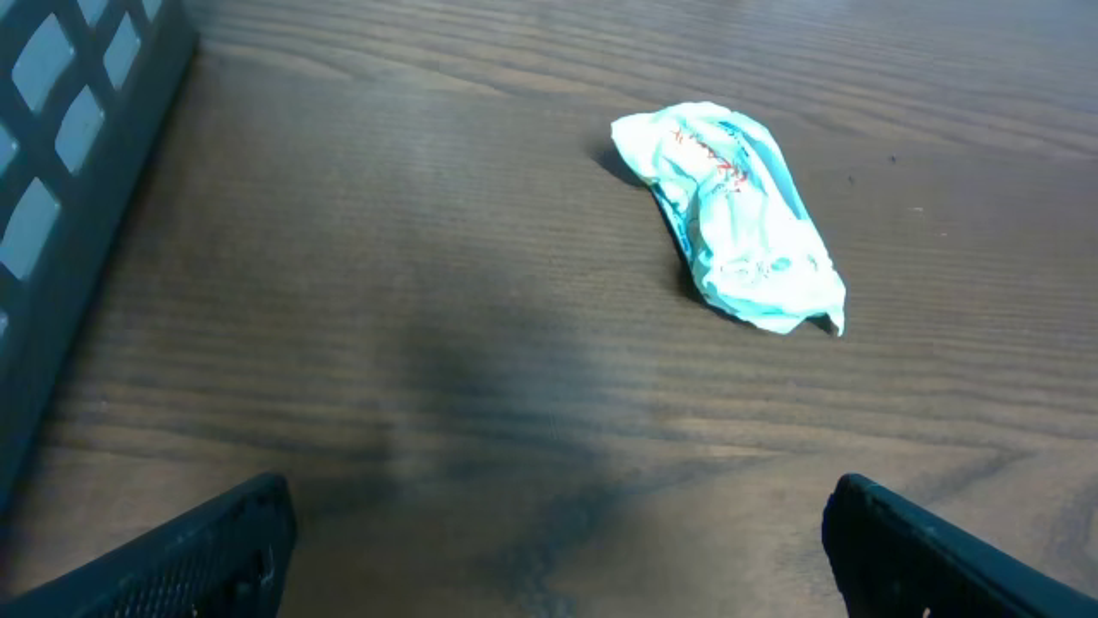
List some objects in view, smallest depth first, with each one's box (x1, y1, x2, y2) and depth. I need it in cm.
dark gray plastic basket: [0, 0, 196, 512], 15.8 cm
crumpled light blue wrapper: [612, 103, 846, 335], 21.1 cm

